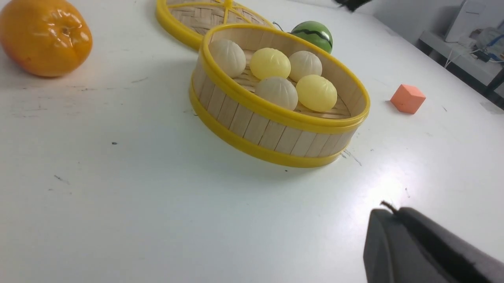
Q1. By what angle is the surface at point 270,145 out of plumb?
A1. 1 degree

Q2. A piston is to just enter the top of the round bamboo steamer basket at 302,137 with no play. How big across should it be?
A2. 8.3 inches

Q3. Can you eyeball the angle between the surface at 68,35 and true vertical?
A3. 40 degrees

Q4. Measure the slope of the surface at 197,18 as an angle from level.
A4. 14 degrees

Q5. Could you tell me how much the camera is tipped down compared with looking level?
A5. 36 degrees

